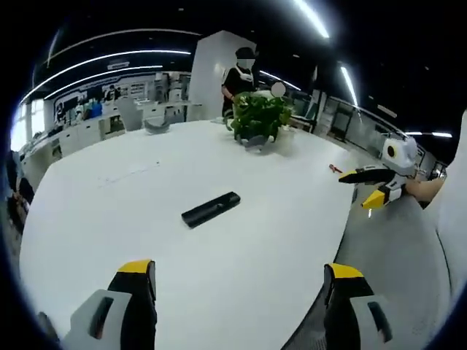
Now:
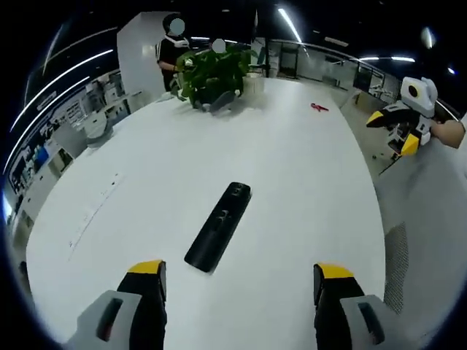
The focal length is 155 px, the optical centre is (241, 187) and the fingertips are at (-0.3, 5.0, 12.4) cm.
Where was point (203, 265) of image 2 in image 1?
[192, 223]
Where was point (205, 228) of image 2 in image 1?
[205, 204]
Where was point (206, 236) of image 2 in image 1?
[205, 208]
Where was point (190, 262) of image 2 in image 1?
[184, 217]
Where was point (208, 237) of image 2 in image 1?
[206, 209]
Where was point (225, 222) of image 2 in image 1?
[216, 207]
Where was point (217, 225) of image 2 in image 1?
[213, 206]
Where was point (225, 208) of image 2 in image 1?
[221, 202]
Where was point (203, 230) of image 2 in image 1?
[202, 206]
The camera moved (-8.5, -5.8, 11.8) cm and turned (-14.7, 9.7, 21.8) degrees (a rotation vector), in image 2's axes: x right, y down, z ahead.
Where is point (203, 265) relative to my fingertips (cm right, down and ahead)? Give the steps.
Same point in image 1: (192, 223)
Lens distortion: too large to triangulate
Estimated depth: about 17.1 cm
Right of the camera: about -4.6 cm
Down from the camera: about 9.8 cm
From the fingertips = (right, down, depth) - fingertips = (-4.6, 9.8, 17.1) - (-0.3, 5.0, 12.4) = (-4.3, 4.8, 4.7) cm
Between the fingers? no
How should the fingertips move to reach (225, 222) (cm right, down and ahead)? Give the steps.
Same point in image 1: (216, 207)
Lens distortion: small
Corrected for the turn = (216, 207) rotated by (14.7, -9.7, -21.8) degrees = (191, 181)
Parallax in y = 181 - 222 = -41 px
Pixels from centre = 181 - 187 = -6 px
Depth = (focal length * move down - pixels from centre * move ahead) / parallax = (155 * (-5.8) - (-6) * 11.8) / (-41) = (-899 - (-70.8)) / (-41) = -828.2 / (-41) = 20.2 cm
Right of the camera = (x - centre x) * depth / focal length = (225 - 241) * 20.2 / 155 = -2.1 cm
Down from the camera = (y - centre y) * depth / focal length = (222 - 187) * 20.2 / 155 = 4.6 cm
From the fingertips = (right, down, depth) - fingertips = (-2.1, 4.6, 20.2) - (-0.3, 5.0, 12.4) = (-1.8, -0.4, 7.8) cm
Between the fingers? no
